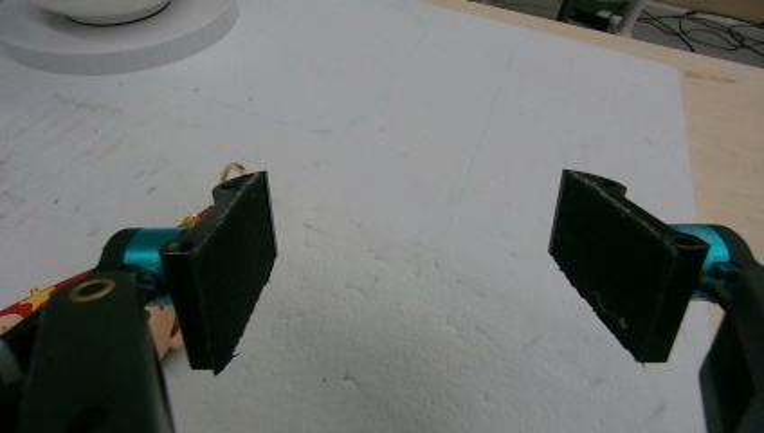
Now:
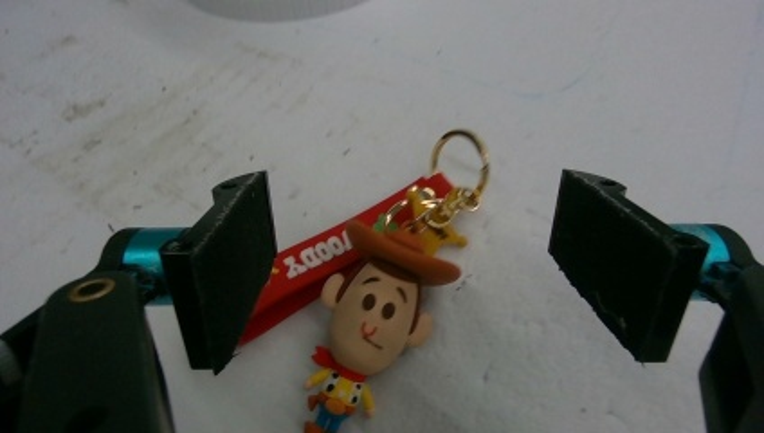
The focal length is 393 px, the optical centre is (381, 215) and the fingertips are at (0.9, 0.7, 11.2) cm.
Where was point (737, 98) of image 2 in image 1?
[482, 124]
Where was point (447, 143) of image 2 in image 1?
[228, 174]
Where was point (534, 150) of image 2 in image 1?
[319, 176]
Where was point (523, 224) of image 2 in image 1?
[299, 237]
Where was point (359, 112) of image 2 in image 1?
[169, 154]
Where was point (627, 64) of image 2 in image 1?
[407, 101]
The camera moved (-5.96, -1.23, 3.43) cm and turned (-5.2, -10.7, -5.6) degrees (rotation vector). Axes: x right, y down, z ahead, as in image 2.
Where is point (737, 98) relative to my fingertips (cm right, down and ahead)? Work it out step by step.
Same point in image 1: (482, 124)
Lens distortion: small
Corrected for the turn = (482, 124) rotated by (5.2, 10.7, 5.6) degrees = (580, 93)
Parallax in x = 580 - 737 = -157 px
Pixels from centre = 580 - 381 = 199 px
Depth = (focal length * move right - pixels from centre * move ahead) / parallax = (393 * (-5.96) - 199 * 3.43) / (-157) = (-2342.28 - 682.57) / (-157) = -3024.85 / (-157) = 19.3 cm
Right of the camera ≈ 17.7 cm
Down from the camera ≈ -5.8 cm
From the fingertips = (right, down, depth) - fingertips = (17.7, -5.8, 19.3) - (0.9, 0.7, 11.2) = (16.8, -6.5, 8.1) cm
Is that point where the fingertips would close? no
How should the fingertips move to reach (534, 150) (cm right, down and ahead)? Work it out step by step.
Same point in image 1: (319, 176)
Lens distortion: small
Corrected for the turn = (319, 176) rotated by (5.2, 10.7, 5.6) degrees = (398, 138)
Parallax in x = 398 - 534 = -136 px
Pixels from centre = 398 - 381 = 17 px
Depth = (focal length * move right - pixels from centre * move ahead) / parallax = (393 * (-5.96) - 17 * 3.43) / (-136) = (-2342.28 - 58.31) / (-136) = -2400.59 / (-136) = 17.7 cm
Right of the camera = (x - centre x) * depth / focal length = (534 - 381) * 17.7 / 393 = 6.9 cm
Down from the camera = (y - centre y) * depth / focal length = (150 - 215) * 17.7 / 393 = -2.9 cm
From the fingertips = (right, down, depth) - fingertips = (6.9, -2.9, 17.7) - (0.9, 0.7, 11.2) = (6.0, -3.6, 6.5) cm
Is that point where the fingertips would close? no
